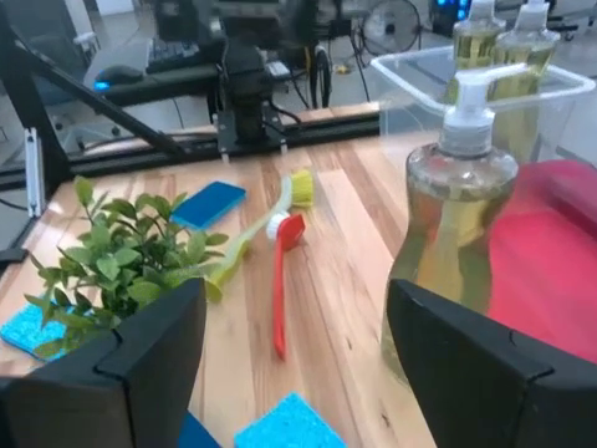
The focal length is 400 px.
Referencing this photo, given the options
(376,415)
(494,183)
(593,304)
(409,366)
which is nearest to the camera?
(409,366)

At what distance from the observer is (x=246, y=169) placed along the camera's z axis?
0.674 metres

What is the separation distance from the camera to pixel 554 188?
545mm

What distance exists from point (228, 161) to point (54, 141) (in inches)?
12.09

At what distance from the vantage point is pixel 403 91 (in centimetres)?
57.0

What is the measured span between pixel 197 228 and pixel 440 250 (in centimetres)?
36.6

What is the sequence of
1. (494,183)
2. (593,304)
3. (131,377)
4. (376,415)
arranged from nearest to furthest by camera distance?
(131,377) → (494,183) → (376,415) → (593,304)

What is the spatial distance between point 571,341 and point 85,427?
0.452m

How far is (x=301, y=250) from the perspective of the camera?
0.507m

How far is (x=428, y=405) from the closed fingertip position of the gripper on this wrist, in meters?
0.040

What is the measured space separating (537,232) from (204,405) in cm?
44.3

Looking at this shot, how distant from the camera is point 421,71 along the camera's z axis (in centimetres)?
59.3

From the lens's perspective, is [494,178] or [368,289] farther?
[368,289]

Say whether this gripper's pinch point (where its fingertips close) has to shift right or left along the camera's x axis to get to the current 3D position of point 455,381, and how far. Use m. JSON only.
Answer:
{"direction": "right", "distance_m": 0.030}

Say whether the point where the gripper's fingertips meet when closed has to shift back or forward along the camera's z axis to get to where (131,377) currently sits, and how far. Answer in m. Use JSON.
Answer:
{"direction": "back", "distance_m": 0.052}

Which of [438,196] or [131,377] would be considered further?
[438,196]

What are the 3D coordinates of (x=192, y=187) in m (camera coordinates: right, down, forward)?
(-0.174, -0.060, 0.642)

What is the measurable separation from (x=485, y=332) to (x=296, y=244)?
1.448 feet

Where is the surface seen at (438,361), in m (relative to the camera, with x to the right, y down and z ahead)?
(0.028, 0.028, 0.085)

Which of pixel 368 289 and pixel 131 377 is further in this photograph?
pixel 368 289

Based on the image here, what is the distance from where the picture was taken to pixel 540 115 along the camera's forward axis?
483 millimetres

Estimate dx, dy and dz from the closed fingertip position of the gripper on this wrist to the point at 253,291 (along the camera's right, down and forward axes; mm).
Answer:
(-52, 58, 343)

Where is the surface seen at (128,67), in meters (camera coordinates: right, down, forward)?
(-0.424, -0.390, 0.964)

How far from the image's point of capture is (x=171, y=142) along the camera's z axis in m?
0.715

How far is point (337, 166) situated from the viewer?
664 millimetres

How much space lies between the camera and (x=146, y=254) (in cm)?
30.9

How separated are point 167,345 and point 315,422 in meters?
0.273
